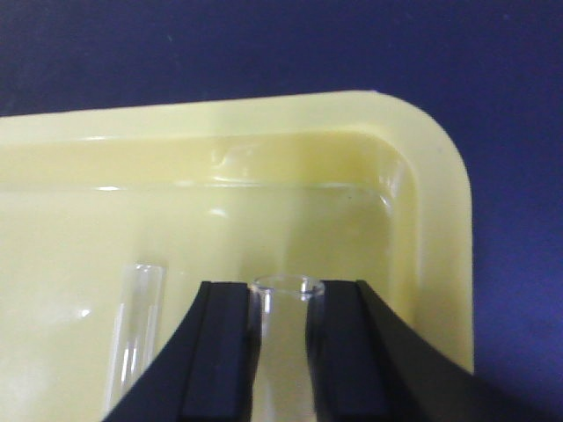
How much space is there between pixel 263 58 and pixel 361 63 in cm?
4.6

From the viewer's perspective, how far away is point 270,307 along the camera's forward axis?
0.113m

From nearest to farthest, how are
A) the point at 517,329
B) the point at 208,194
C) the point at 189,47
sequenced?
the point at 517,329 → the point at 208,194 → the point at 189,47

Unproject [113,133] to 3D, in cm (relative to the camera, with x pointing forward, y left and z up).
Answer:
(17.3, 6.7, 2.5)

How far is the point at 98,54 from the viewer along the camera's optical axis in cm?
23.8

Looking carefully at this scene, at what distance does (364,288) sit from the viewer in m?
0.108

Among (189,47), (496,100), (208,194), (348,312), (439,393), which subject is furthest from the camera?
(189,47)

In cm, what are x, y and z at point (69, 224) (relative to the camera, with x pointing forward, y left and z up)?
(21.0, 10.2, -1.3)

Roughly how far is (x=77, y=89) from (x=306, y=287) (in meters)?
0.189

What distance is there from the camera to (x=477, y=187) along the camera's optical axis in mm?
147

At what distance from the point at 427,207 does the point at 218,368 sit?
0.244 feet

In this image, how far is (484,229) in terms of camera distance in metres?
0.143

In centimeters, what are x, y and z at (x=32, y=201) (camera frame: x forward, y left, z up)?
(22.3, 12.7, -0.2)

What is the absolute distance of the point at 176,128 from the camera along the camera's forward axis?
16.3 cm

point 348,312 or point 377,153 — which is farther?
point 377,153

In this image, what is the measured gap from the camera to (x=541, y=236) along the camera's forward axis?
135 millimetres

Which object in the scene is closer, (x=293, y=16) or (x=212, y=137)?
(x=212, y=137)

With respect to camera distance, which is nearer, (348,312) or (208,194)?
(348,312)

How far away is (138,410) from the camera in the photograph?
0.069m

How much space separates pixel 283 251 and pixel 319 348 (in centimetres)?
7.4

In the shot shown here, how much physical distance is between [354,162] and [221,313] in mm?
74

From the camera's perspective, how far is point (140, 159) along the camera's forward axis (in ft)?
0.611

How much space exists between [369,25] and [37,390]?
0.214 meters
